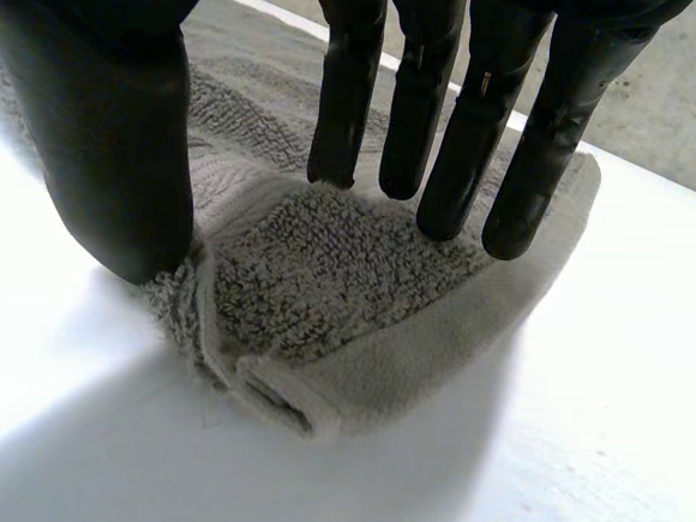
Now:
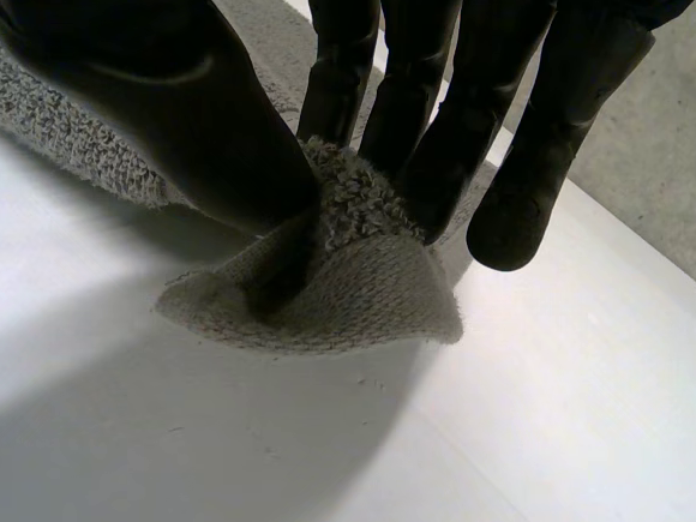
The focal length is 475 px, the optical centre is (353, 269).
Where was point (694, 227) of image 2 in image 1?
out of view
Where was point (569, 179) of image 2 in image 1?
[660, 176]
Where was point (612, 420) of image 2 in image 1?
out of view
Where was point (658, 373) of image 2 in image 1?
out of view
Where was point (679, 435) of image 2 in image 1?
out of view
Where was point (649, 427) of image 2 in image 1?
out of view
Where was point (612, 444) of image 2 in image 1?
out of view
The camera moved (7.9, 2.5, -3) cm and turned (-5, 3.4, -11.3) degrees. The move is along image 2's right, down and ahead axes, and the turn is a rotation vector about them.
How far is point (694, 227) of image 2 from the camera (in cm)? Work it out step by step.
Same point in image 1: out of view, so can't triangulate
Estimated depth ~ 56.0 cm
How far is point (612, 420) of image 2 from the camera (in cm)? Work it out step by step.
Same point in image 1: out of view, so can't triangulate
Estimated depth ~ 22.0 cm
